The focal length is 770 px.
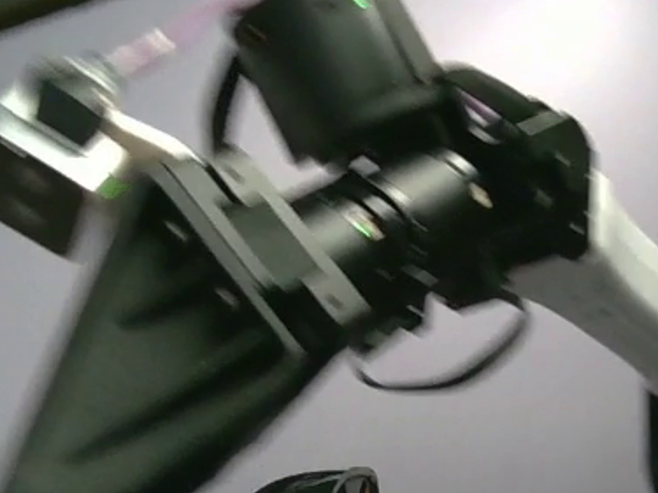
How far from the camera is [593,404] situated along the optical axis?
26.80 inches

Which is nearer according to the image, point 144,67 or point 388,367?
point 388,367

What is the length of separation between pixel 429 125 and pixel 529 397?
47.7 centimetres

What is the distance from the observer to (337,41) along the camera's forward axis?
27.2cm

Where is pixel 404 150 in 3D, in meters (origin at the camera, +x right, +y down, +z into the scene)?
(0.028, -0.035, 0.282)

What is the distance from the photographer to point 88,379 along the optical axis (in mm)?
178

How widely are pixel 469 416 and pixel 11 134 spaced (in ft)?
1.817

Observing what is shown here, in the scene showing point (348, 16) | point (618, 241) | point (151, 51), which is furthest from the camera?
point (151, 51)

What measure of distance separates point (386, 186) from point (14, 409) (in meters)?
0.680

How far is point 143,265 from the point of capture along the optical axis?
0.643 feet

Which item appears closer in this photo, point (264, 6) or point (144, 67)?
point (264, 6)

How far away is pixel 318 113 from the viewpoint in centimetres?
27.2

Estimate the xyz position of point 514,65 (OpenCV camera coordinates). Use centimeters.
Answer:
(18.3, -17.7, 73.6)

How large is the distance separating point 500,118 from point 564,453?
482 millimetres

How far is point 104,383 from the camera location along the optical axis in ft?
0.586

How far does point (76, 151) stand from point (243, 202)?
0.065 m

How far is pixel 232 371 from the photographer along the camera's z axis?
18.9cm

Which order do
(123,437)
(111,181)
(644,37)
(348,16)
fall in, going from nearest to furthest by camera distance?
(123,437) → (111,181) → (348,16) → (644,37)

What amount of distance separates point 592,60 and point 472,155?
48.9 centimetres

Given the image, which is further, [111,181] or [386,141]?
[386,141]

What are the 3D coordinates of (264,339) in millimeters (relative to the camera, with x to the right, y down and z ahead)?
(-15, 23, 191)

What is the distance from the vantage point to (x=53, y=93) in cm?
23.6

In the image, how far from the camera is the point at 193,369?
0.610 feet
